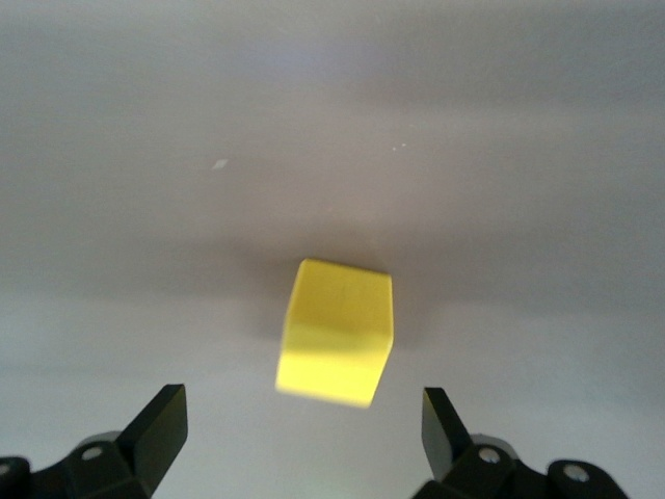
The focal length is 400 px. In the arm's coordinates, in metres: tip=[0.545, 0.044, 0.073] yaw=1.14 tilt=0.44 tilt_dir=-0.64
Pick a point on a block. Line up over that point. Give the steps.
Block: pixel (338, 322)
Going straight down, the gripper lands at: (316, 348)
Offset right in the picture ≈ 0.009 m
Offset up in the picture ≈ 0.011 m
Picture right, in the arm's axes = (cos(yaw), sin(yaw)) = (cos(1.14), sin(1.14)) = (0.418, 0.909)
Picture up, in the arm's axes = (-sin(yaw), cos(yaw)) = (-0.909, 0.418)
Move = offset right × picture right + offset up × picture up = 0.009 × (0.418, 0.909) + 0.011 × (-0.909, 0.418) = (-0.006, 0.013) m
Goal = tip + move = (0.545, 0.044) + (-0.006, 0.013) = (0.539, 0.057) m
Length of the move = √((-0.006)² + 0.013²) = 0.014 m
Lined up to begin with (within 0.02 m)? 0.014 < 0.02, so yes
